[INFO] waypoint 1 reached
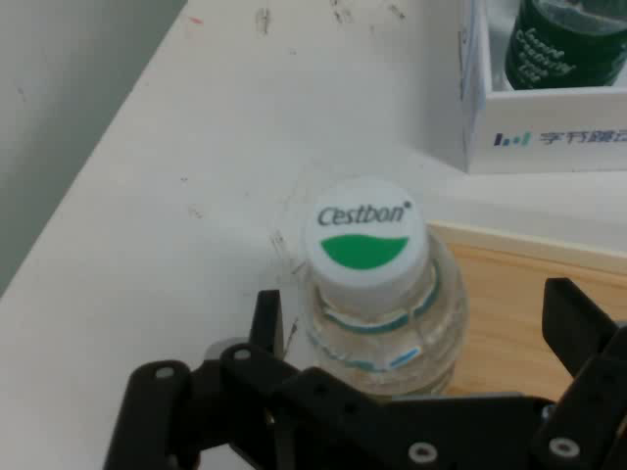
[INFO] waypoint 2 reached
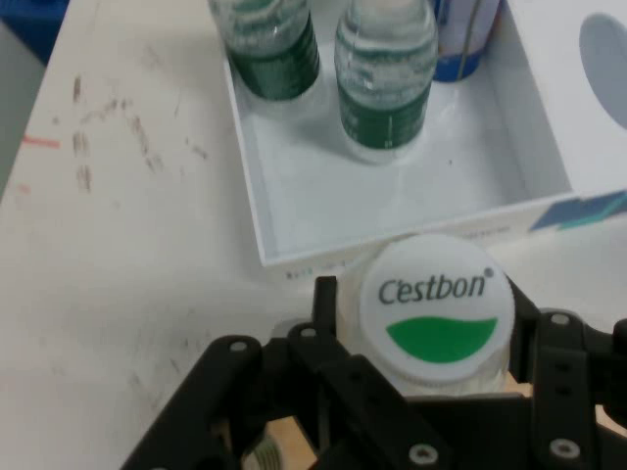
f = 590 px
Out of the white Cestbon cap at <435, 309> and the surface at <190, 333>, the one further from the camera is the surface at <190, 333>.
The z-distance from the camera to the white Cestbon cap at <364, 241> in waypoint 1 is 0.15 meters.
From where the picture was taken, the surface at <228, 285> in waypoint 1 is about 0.35 meters away.
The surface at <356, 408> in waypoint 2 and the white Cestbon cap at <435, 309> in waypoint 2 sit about 0.06 meters from each other.
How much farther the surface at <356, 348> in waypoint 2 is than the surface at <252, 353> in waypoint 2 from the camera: 0.02 meters.
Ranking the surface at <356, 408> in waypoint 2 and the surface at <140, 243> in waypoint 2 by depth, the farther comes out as the surface at <140, 243> in waypoint 2.
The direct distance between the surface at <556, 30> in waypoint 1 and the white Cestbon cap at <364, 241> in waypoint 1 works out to 0.19 meters.
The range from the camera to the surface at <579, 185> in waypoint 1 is 0.35 meters.
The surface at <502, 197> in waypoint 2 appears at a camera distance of 0.44 meters.
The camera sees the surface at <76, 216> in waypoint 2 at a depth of 0.47 meters.
